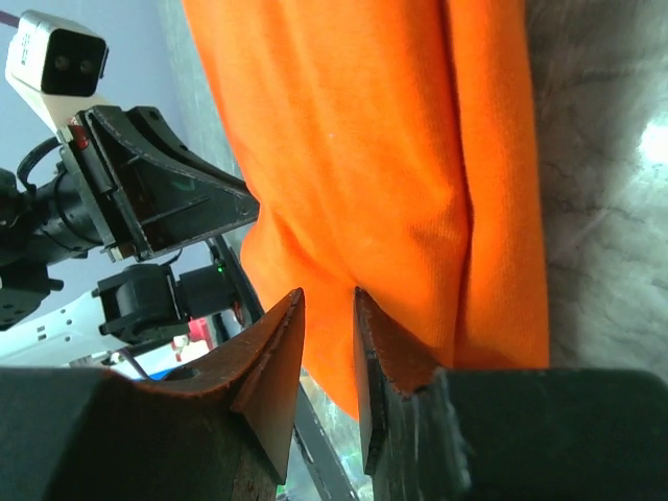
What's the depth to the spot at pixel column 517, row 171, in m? 0.076 m
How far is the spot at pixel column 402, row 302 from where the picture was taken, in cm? 10.9 cm
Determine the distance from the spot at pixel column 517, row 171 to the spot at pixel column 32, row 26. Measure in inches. 11.6 in
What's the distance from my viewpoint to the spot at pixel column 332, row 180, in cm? 12.3 cm
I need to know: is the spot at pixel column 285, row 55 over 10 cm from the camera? yes
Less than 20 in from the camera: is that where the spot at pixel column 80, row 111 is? yes
